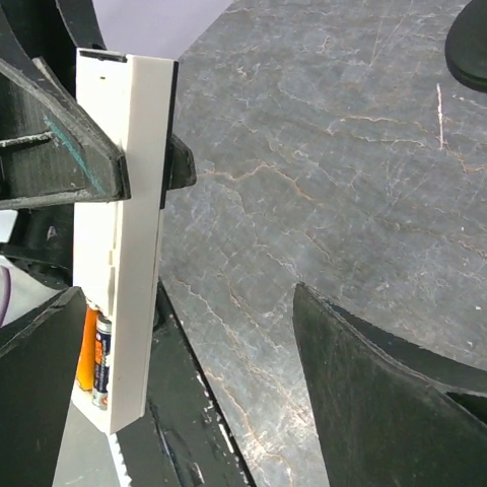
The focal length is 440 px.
<question>Align with the battery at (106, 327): left or right?</question>
<answer>Left</answer>
